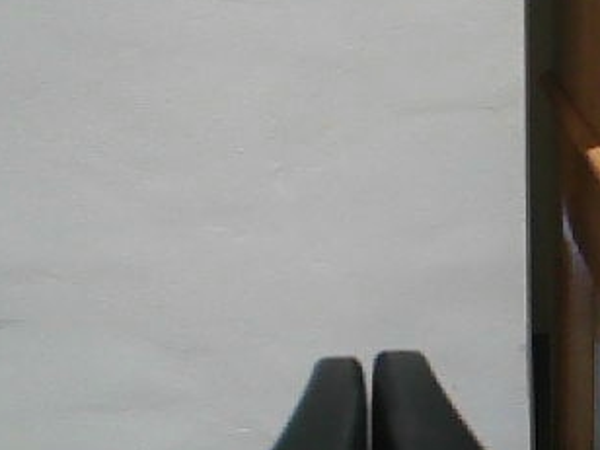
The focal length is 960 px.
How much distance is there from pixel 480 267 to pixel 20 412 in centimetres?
42.5

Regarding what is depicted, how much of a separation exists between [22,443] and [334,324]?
0.995ft

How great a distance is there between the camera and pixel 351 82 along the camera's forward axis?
750 millimetres

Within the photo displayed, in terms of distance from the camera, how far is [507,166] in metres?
0.768

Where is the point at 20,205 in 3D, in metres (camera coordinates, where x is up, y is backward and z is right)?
(0.016, -0.804, -0.226)

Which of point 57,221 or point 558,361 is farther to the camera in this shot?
point 558,361

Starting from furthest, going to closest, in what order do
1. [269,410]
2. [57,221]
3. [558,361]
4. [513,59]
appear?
[558,361] > [269,410] > [57,221] > [513,59]

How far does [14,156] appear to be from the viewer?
78.7cm

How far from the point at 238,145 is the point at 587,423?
548 mm

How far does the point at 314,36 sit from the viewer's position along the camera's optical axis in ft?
2.415

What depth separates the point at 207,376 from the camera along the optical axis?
2.838 ft

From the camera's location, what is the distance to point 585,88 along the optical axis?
0.806 meters

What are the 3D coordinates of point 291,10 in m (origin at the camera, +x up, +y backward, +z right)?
(0.163, -0.729, -0.007)

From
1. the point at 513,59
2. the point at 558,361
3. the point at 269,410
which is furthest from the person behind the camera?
the point at 558,361

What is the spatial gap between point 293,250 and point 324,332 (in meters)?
0.083

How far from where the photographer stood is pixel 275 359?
85.6 centimetres

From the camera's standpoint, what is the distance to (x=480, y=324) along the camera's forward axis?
32.75 inches

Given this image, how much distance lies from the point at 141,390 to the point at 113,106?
0.262 meters

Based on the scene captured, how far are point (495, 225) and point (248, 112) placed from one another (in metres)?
0.223

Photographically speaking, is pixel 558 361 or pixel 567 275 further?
pixel 558 361

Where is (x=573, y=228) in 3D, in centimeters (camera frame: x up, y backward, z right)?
(-0.4, -87.6, 25.2)

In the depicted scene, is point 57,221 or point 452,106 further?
point 57,221

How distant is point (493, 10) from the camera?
717 millimetres
